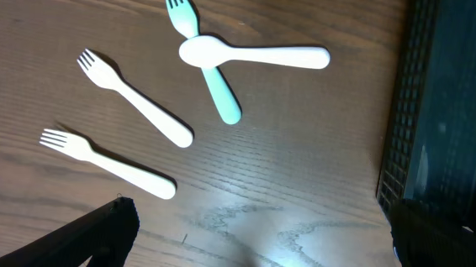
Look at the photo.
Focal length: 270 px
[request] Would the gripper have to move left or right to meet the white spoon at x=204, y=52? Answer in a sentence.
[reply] To line up with the white spoon at x=204, y=52, the gripper must shift left.
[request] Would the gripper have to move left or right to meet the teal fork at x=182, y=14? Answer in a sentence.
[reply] To line up with the teal fork at x=182, y=14, the gripper must shift left.
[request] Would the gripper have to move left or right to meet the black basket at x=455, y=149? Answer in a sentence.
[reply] To line up with the black basket at x=455, y=149, the gripper must shift right.
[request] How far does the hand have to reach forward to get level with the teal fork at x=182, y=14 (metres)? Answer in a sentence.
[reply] Along the tool axis, the teal fork at x=182, y=14 sits beyond the tool tip by 0.235 m.
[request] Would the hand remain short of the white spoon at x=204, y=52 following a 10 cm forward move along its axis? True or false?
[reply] true
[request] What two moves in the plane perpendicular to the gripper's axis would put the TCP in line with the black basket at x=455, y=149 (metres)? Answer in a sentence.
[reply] The alignment correction needed for the black basket at x=455, y=149 in gripper coordinates is 0.204 m to the right and 0.084 m down.
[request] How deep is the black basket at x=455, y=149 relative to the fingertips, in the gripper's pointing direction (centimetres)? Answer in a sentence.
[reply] In the gripper's forward direction, the gap from the tips to the black basket at x=455, y=149 measures 16.9 cm.
